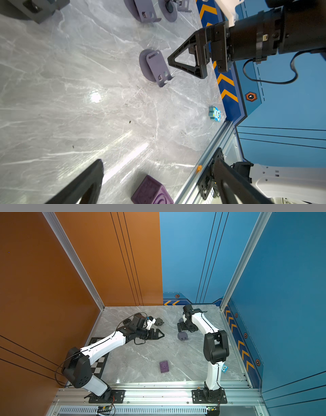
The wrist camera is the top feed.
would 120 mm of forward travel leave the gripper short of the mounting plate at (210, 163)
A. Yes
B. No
A
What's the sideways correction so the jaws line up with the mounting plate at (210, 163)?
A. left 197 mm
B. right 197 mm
B
